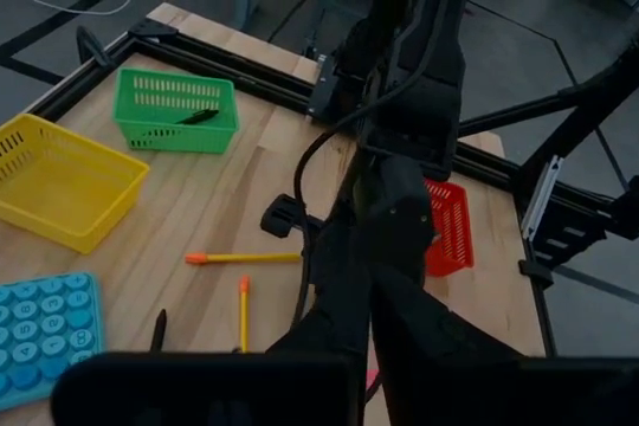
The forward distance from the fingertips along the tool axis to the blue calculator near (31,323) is 179 millimetres.
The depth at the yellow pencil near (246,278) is 445 millimetres.
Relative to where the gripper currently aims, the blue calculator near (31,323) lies 277 millimetres left and 143 millimetres down.
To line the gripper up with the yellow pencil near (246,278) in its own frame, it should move 119 millimetres left and 164 millimetres down.
